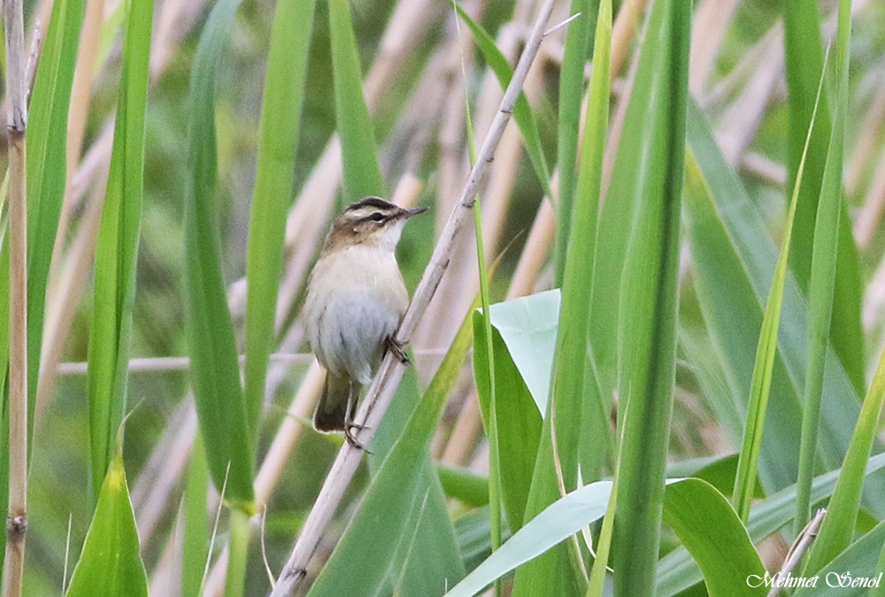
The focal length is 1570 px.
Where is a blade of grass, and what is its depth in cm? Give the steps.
Location: (488, 335)
Opposite edges: (452, 3), (496, 592)
Span in pixels = √((496 − 452)² + (592 − 3)²) = 591 px
Physical span ≈ 24.0 cm
Distance = focal length × physical span / span in pixels = 1570 × 24.0 / 591 = 63.8 cm
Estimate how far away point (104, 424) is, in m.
0.653
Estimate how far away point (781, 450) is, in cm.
69.2
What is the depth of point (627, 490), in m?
0.606
